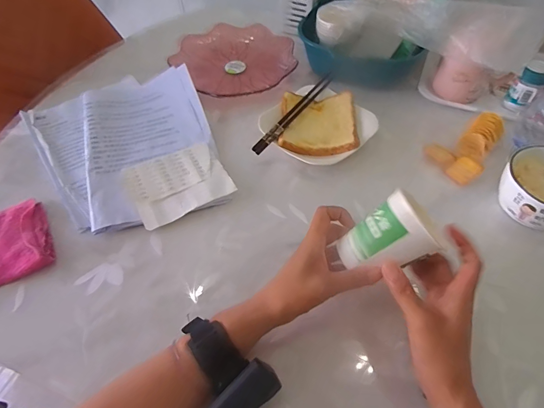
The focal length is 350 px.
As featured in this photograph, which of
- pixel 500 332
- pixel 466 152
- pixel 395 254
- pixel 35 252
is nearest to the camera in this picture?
pixel 395 254

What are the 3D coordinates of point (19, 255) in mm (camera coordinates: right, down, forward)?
(-313, 64, 429)

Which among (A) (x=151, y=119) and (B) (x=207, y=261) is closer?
(B) (x=207, y=261)

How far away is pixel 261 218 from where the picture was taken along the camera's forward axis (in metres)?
0.48

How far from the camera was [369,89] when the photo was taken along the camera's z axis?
2.176 feet

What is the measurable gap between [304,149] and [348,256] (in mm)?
223

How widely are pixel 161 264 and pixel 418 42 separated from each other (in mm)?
502

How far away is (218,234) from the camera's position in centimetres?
45.9

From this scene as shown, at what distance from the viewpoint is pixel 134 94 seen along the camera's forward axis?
0.61 m

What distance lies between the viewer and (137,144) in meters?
0.55

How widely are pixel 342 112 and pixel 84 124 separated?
41.8 cm

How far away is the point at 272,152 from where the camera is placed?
548mm

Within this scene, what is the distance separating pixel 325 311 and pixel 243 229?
0.15 metres

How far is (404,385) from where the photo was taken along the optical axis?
0.34 meters

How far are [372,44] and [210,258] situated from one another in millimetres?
485

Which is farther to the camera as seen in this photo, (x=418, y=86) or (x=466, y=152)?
(x=418, y=86)

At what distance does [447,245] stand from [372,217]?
82 millimetres

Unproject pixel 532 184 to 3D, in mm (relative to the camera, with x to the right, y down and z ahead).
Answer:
(340, -25, 455)

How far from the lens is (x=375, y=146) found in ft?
1.80

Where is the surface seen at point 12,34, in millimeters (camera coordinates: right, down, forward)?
(-488, -319, 651)

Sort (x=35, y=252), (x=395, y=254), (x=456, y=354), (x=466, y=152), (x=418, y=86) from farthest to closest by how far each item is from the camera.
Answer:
(x=418, y=86) → (x=466, y=152) → (x=35, y=252) → (x=395, y=254) → (x=456, y=354)

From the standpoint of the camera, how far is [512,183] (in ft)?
1.42

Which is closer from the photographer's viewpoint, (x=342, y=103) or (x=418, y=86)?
(x=342, y=103)
